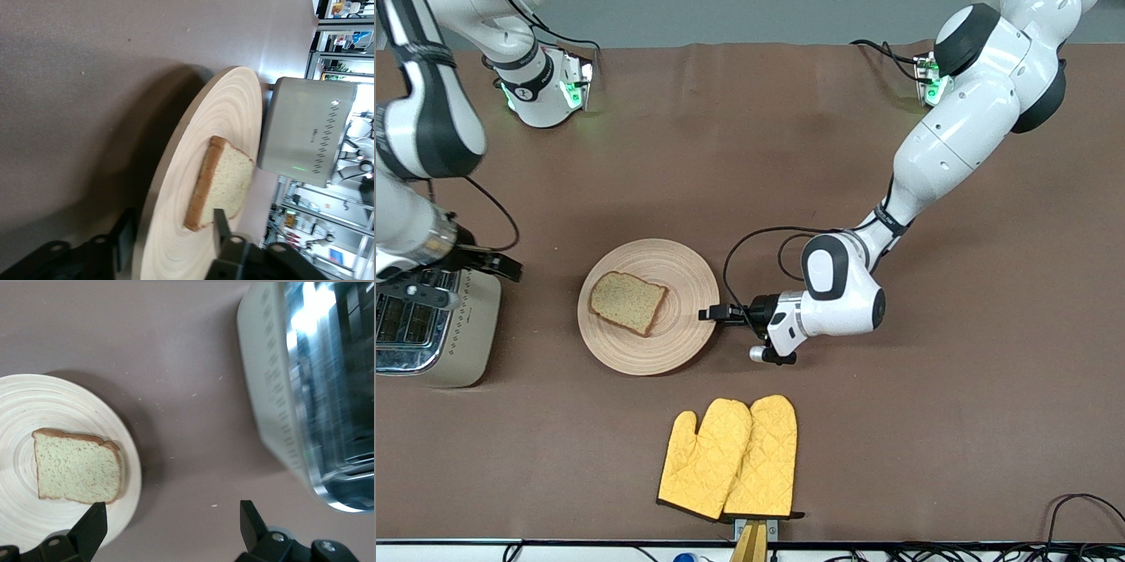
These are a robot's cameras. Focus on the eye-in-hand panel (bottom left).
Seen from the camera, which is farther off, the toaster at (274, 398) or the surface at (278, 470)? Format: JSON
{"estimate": "surface at (278, 470)"}
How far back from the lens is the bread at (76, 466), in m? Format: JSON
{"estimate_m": 0.354}
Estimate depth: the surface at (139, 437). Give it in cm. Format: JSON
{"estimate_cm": 37.0}
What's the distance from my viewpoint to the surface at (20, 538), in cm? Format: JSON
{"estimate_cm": 39.5}
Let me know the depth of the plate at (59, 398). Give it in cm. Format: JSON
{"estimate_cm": 33.0}
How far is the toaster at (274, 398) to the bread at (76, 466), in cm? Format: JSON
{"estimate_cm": 30.6}
